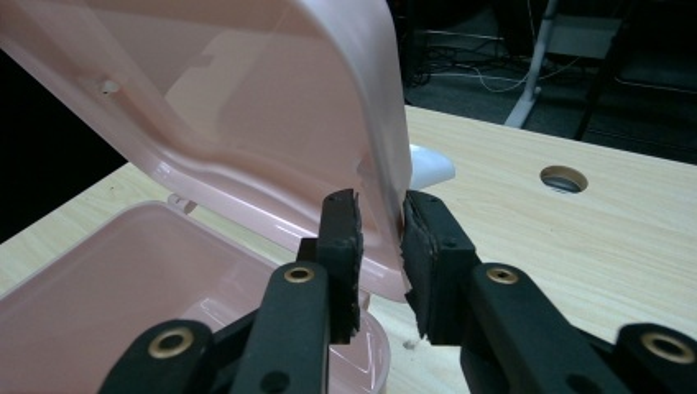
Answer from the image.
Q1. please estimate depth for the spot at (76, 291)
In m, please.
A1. 0.240

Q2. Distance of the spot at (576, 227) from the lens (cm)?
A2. 36.1

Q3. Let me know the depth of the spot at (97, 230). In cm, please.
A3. 24.1

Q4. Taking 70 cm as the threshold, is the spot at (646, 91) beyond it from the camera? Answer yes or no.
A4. yes

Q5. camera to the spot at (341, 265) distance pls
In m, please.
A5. 0.075

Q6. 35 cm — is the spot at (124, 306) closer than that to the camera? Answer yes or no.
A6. yes

